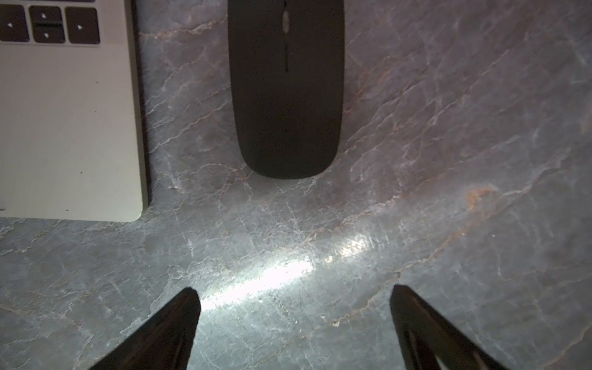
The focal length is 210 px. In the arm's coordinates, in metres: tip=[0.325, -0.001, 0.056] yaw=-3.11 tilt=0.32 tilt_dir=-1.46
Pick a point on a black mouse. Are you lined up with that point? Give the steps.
Black mouse: pixel (285, 96)
Spot straight below the gripper: (295, 250)
Error right in the picture ~ -0.006 m
Error up in the picture ~ 0.087 m
Picture right, in the arm's axes = (cos(yaw), sin(yaw)) = (cos(-3.11), sin(-3.11)) = (-1.000, -0.032)
Picture up, in the arm's axes = (-sin(yaw), cos(yaw)) = (0.032, -1.000)
Move = error right * picture right + error up * picture up = -0.006 * (-1.000, -0.032) + 0.087 * (0.032, -1.000) = (0.009, -0.087) m
New position = tip + move = (0.325, -0.001) + (0.009, -0.087) = (0.334, -0.088) m
Distance to move = sqrt(0.009**2 + (-0.087)**2) = 0.087 m
Lined up (within 0.02 m)? 0.087 >= 0.02, so no
